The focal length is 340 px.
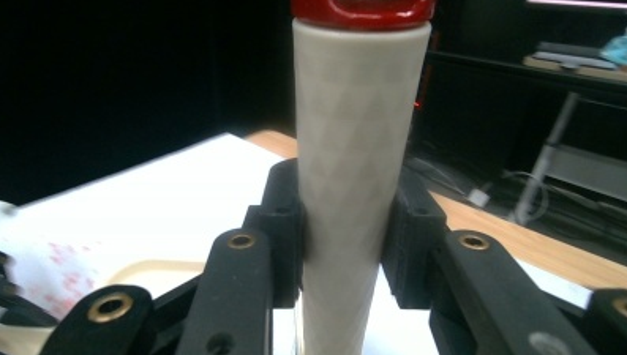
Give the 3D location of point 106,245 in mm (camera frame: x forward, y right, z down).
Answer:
(344, -211, 69)

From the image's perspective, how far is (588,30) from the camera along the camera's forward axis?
1273 millimetres

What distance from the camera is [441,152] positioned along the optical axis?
188.3 centimetres

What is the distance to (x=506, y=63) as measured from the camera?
925 mm

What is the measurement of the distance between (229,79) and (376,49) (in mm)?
1364

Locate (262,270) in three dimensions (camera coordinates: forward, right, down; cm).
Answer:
(6.4, -0.9, 1.7)

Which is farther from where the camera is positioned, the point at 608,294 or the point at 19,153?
the point at 19,153

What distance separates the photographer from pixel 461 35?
168.0 cm

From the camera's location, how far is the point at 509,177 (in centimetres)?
157.0

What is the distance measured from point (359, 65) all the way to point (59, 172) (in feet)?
3.606

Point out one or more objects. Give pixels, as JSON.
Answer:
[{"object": "red cap", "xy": [362, 5]}]

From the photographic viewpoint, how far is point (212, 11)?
1.171m

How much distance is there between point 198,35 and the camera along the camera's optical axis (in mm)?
1154

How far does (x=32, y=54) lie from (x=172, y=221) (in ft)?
2.343

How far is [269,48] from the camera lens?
4.705 feet

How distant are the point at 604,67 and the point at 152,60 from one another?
1.285 m

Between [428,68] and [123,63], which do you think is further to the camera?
[428,68]

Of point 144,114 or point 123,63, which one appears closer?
point 123,63
